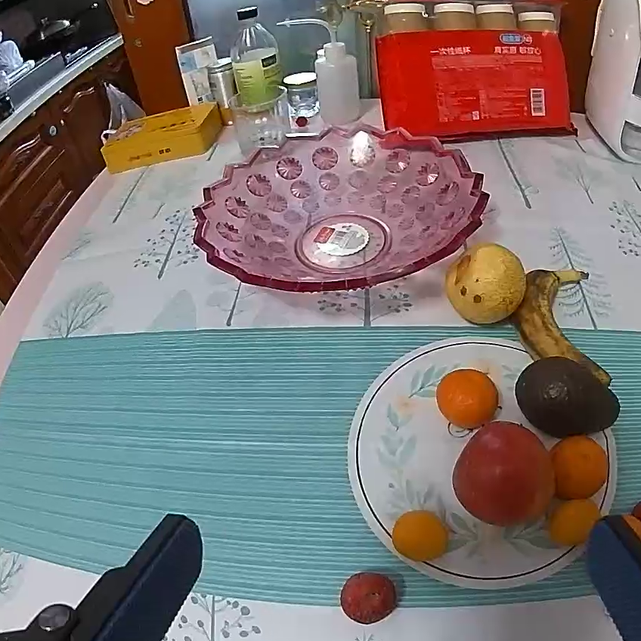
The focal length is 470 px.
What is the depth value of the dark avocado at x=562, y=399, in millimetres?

313mm.

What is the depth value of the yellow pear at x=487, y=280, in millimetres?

346mm.

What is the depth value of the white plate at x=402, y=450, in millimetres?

339mm.

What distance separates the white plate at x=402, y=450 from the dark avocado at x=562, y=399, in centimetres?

12.2cm.

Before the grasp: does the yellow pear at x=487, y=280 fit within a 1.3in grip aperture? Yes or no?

No.

